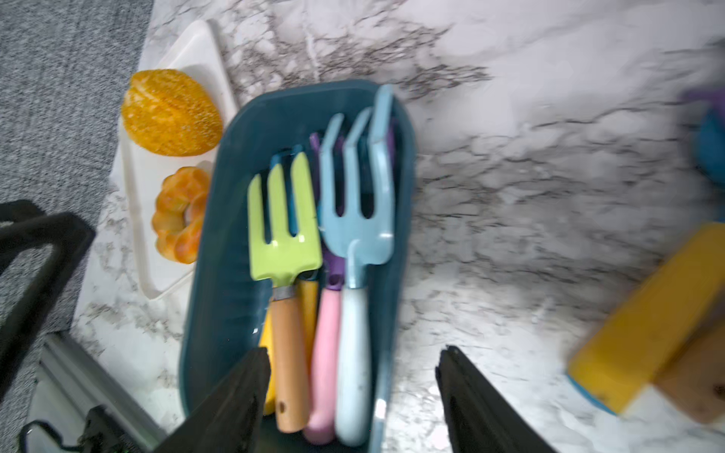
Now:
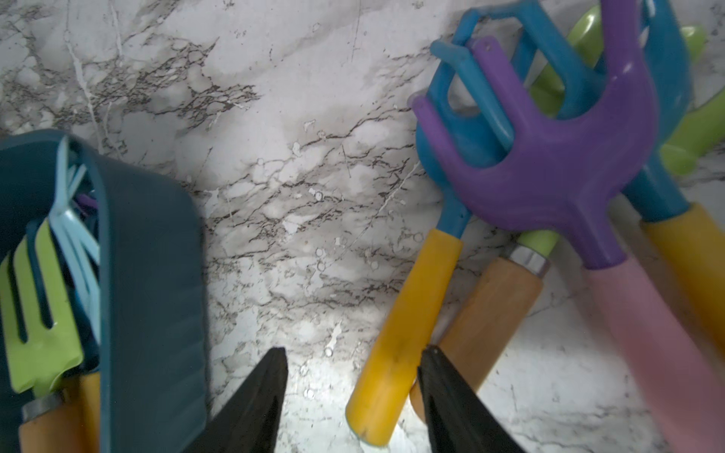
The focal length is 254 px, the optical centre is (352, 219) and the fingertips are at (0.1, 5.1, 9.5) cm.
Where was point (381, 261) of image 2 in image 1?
[614, 246]
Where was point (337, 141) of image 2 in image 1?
[577, 126]
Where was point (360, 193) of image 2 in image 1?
[599, 178]
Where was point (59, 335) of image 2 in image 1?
[301, 243]
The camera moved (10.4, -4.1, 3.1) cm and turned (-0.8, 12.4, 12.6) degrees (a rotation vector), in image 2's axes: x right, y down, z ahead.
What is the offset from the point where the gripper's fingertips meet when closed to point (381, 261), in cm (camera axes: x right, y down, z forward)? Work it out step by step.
In image 1: (614, 246)
Lens distortion: small
With the camera's turn undone = (614, 246) rotated by (0.8, -12.4, -12.6) degrees = (520, 195)
Shift in x = 520 - 381 = 139 px
Pixels from centre = 520 - 352 = 168 px
Depth = (focal length * move right - pixels from centre * move ahead) / shift = (254 * 10.4 - 168 * 3.1) / 139 = (2641.6 - 520.8) / 139 = 2120.8 / 139 = 15.3 cm
Right of the camera ≈ 1.7 cm
Down from the camera ≈ 2.3 cm
From the fingertips = (right, down, depth) - fingertips = (1.7, 2.3, 15.3) - (0.1, 5.1, 9.5) = (1.6, -2.8, 5.8) cm
Would closing now pinch that exact spot? no
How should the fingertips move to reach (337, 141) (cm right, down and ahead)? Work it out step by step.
In image 1: (577, 126)
Lens distortion: small
With the camera's turn undone = (577, 126) rotated by (0.8, -12.4, -12.6) degrees = (474, 100)
Shift in x = 474 - 337 = 137 px
Pixels from centre = 474 - 352 = 122 px
Depth = (focal length * move right - pixels from centre * move ahead) / shift = (254 * 10.4 - 122 * 3.1) / 137 = (2641.6 - 378.2) / 137 = 2263.4 / 137 = 16.5 cm
Right of the camera ≈ -1.0 cm
Down from the camera ≈ -4.7 cm
From the fingertips = (right, down, depth) - fingertips = (-1.0, -4.7, 16.5) - (0.1, 5.1, 9.5) = (-1.1, -9.8, 7.0) cm
Would closing now pinch that exact spot? no
